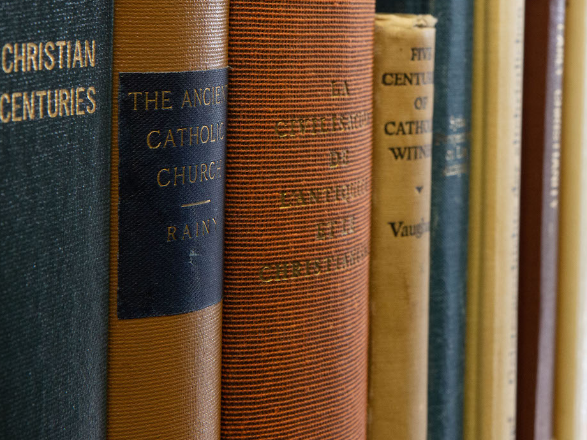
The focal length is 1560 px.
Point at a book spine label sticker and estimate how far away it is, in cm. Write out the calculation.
Location: (170, 190)
Edges: (166, 314), (175, 73)
Span in the image = √((175 − 166)² + (314 − 73)²) = 241 px
Real span ≈ 6.7 cm
Distance from the camera = focal length × real span ÷ span in the image = 1560 × 6.7 ÷ 241 = 43.4 cm
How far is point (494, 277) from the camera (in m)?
0.51
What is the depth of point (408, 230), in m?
0.48
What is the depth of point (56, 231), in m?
0.41
